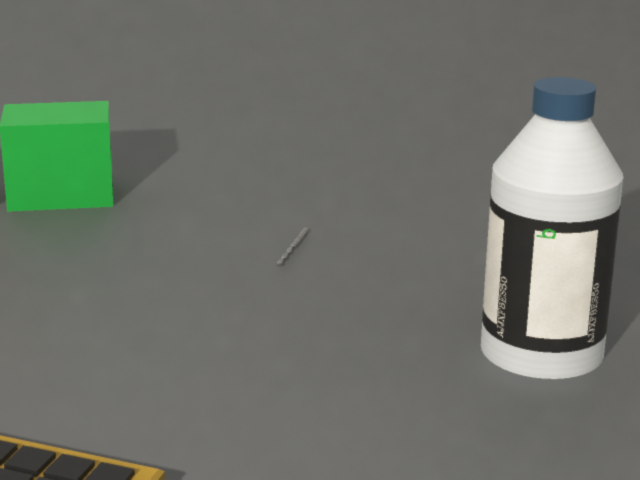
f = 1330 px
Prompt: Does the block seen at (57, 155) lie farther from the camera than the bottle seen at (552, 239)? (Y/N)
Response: Y

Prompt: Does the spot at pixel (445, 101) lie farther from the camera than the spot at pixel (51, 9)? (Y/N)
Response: N

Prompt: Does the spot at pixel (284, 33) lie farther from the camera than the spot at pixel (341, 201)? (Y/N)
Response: Y

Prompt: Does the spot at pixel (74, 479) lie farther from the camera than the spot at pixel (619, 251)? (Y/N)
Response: N

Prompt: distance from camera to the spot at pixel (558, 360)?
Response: 67.4 centimetres

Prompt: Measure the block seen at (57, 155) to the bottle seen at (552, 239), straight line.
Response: 36.1 centimetres

